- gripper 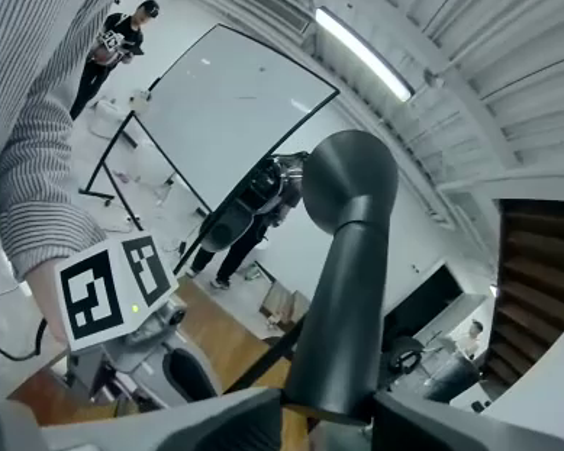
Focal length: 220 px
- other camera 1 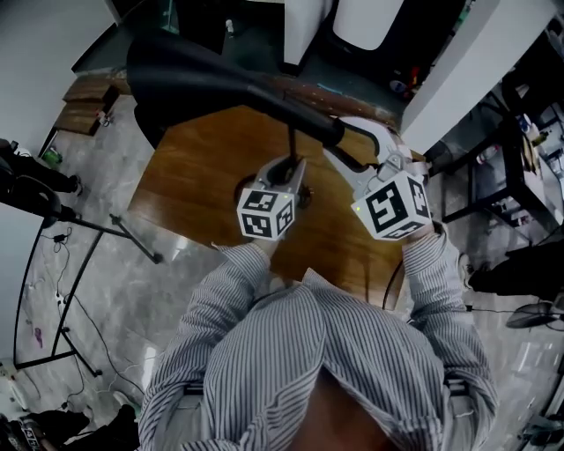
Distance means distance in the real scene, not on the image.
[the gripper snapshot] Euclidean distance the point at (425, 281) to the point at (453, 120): 8 feet
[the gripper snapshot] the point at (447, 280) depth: 10 feet
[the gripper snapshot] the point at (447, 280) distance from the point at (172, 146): 13 feet
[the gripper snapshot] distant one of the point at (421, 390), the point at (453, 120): The point at (453, 120)
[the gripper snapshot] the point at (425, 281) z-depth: 10 feet
